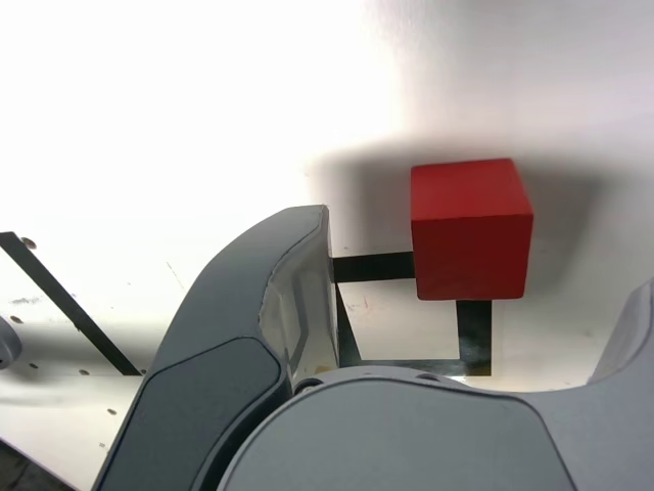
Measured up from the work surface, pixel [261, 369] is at 0.118 meters.
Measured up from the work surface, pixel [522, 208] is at 0.042 meters.
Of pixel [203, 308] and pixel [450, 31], pixel [450, 31] is lower.
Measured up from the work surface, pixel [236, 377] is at 0.120 meters.
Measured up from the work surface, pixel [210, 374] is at 0.120 meters.
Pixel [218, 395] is 0.124 meters above the work surface.
